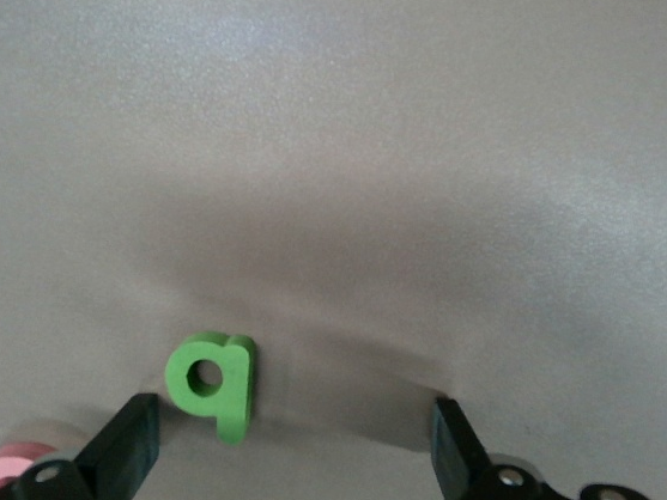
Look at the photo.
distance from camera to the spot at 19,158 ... 0.127 meters.
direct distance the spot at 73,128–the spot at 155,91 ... 0.025 meters.
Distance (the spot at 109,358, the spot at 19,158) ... 0.063 meters.
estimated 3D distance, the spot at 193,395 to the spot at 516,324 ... 0.098 meters.
